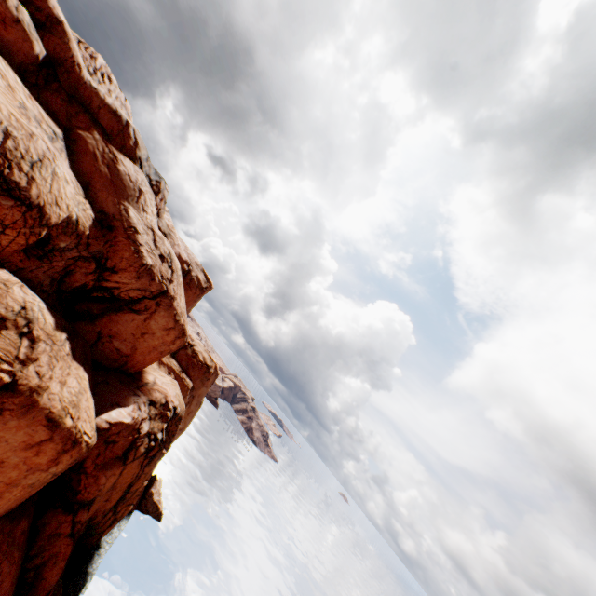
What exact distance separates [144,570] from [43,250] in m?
39.1

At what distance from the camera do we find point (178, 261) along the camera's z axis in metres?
35.6

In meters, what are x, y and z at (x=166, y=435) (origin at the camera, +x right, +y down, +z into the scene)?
(-15.37, 16.02, 34.75)

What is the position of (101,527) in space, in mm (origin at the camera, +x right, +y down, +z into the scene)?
(-20572, 23976, 31125)

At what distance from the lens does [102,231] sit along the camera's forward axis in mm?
25531

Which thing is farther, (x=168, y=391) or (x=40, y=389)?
(x=168, y=391)

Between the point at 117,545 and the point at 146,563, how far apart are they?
476 centimetres

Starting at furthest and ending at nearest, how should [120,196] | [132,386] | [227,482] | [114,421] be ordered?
1. [227,482]
2. [132,386]
3. [120,196]
4. [114,421]

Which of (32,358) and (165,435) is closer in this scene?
(32,358)

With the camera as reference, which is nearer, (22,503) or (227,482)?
(22,503)

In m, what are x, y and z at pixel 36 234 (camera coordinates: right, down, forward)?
(-16.31, -3.98, 18.61)

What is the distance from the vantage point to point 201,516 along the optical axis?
182ft

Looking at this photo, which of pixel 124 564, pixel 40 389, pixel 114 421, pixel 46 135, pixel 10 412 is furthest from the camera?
pixel 124 564

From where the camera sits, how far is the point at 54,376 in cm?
1933

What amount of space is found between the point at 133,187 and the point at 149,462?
92.1ft

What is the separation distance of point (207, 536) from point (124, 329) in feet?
146

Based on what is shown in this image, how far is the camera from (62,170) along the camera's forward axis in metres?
20.3

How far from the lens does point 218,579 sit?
46375 millimetres

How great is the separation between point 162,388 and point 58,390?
615 inches

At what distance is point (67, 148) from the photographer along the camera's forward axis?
23.5m

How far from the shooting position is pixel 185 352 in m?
51.4

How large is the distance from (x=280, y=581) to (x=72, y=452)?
6703 cm

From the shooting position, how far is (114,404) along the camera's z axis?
2700 centimetres
